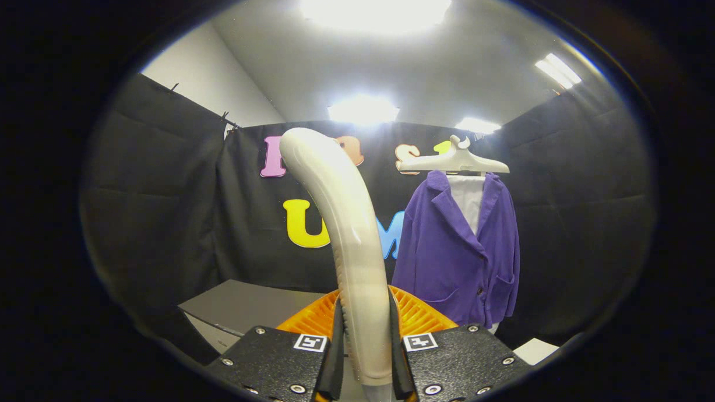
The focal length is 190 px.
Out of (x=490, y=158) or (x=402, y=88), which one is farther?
(x=402, y=88)

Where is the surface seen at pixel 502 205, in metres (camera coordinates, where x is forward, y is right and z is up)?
(0.446, 0.427, -0.013)

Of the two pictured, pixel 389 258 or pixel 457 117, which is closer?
pixel 389 258

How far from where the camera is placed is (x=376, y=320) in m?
0.088

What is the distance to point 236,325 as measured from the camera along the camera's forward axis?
0.895 ft

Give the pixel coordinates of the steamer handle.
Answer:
[349, 233]

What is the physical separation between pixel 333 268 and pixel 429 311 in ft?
3.172

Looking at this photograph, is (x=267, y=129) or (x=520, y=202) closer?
(x=520, y=202)

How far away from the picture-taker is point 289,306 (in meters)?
0.420

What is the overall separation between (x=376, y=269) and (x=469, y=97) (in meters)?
3.029

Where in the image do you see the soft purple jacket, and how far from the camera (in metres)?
(460, 251), 0.430 metres

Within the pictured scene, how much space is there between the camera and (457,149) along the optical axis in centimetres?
51.6

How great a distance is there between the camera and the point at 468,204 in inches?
18.44

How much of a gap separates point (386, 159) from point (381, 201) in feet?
0.990

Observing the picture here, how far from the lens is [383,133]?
1.171 metres

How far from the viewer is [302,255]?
3.160ft

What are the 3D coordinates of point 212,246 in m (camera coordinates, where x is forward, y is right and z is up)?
(0.827, -0.832, -0.288)

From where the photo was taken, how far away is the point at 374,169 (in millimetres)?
1099

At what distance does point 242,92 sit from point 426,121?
9.553 ft
